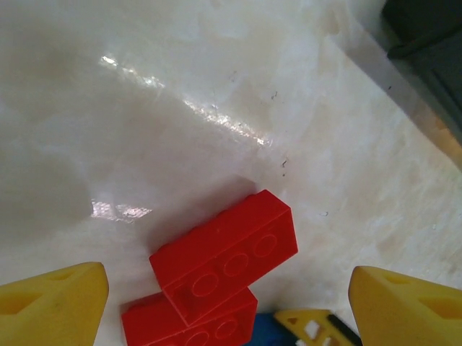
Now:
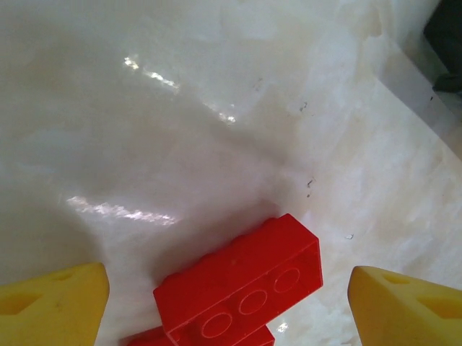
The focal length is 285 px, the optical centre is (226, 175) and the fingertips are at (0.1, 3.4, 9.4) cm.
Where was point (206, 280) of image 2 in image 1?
[194, 246]
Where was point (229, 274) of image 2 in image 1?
[215, 240]
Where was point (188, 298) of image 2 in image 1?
[179, 260]
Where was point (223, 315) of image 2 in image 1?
[210, 275]
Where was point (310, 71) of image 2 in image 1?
[278, 64]
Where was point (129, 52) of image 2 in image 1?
[121, 51]
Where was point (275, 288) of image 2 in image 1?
[255, 253]
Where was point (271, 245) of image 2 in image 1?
[251, 215]
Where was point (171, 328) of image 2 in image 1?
[166, 283]
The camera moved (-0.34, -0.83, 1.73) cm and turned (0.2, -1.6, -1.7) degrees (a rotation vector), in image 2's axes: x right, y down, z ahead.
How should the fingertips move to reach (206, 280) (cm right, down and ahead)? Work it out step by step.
Match in image 1: (194, 246)
Lens distortion: small
With the camera's turn undone = (194, 246) rotated by (-0.2, 1.6, 1.7) degrees = (200, 246)
Parallax in y = 246 - 280 = -34 px
Pixels from centre = 246 - 175 = 71 px
Depth = (focal length * move down - pixels from centre * move ahead) / parallax = (285 * (-0.83) - 71 * 1.73) / (-34) = (-236.55 - 122.83) / (-34) = -359.38 / (-34) = 10.6 cm
Right of the camera = (x - centre x) * depth / focal length = (206 - 226) * 10.6 / 285 = -0.7 cm
Down from the camera = (y - centre y) * depth / focal length = (280 - 175) * 10.6 / 285 = 3.9 cm
Offset = (right, down, depth) - fingertips = (-0.7, 3.9, 10.6) - (0.1, 3.4, 9.4) = (-0.8, 0.5, 1.2) cm
Would closing now pinch that exact spot? maybe
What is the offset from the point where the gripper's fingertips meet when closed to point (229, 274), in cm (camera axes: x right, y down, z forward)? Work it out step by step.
Match in image 1: (215, 240)
Lens distortion: small
With the camera's turn undone = (215, 240) rotated by (-0.2, 1.6, 1.7) degrees = (221, 241)
Parallax in y = 241 - 274 = -33 px
Pixels from centre = 241 - 175 = 66 px
Depth = (focal length * move down - pixels from centre * move ahead) / parallax = (285 * (-0.83) - 66 * 1.73) / (-33) = (-236.55 - 114.18) / (-33) = -350.73 / (-33) = 10.6 cm
Right of the camera = (x - centre x) * depth / focal length = (229 - 226) * 10.6 / 285 = 0.1 cm
Down from the camera = (y - centre y) * depth / focal length = (274 - 175) * 10.6 / 285 = 3.7 cm
Offset = (right, down, depth) - fingertips = (0.1, 3.7, 10.6) - (0.1, 3.4, 9.4) = (0.0, 0.3, 1.2) cm
Would closing now pinch that exact spot? maybe
